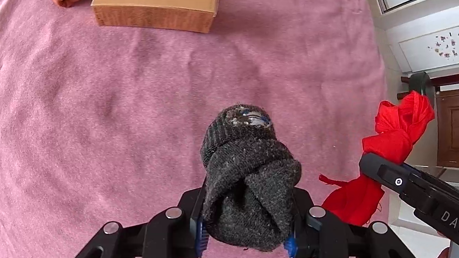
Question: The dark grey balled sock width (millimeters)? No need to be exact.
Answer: 39mm

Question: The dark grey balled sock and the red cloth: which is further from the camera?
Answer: The red cloth

